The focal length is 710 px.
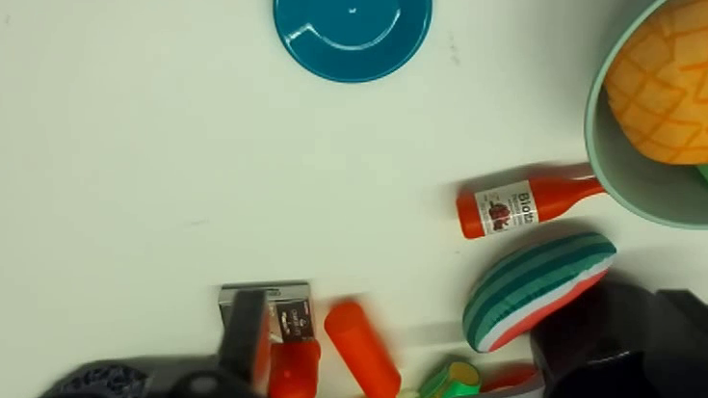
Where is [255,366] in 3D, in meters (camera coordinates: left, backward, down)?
(0.018, -0.128, 0.031)

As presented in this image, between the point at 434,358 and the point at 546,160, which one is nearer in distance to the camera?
the point at 546,160

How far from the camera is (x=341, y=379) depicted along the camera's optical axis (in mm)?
632

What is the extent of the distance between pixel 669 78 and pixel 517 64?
111 mm

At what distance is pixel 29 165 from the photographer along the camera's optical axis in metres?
0.527

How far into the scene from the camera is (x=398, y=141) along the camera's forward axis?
0.508 meters

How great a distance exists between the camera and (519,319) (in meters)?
0.532

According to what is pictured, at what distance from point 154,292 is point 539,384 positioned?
0.319 meters

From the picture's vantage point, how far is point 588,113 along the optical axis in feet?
1.313

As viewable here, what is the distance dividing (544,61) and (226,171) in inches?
9.30

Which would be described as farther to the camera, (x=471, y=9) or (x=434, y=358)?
(x=434, y=358)

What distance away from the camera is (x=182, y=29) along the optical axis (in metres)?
0.469

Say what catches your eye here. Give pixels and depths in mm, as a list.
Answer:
- red toy bottle (527, 203): 501 mm
- teal plate (353, 8): 453 mm

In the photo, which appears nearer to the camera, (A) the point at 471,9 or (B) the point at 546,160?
(A) the point at 471,9

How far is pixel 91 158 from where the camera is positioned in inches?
20.58

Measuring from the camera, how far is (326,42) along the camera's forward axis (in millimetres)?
466

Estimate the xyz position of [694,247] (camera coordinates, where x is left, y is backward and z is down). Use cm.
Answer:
(-25.9, -55.3, 3.7)

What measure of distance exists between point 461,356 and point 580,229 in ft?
0.506
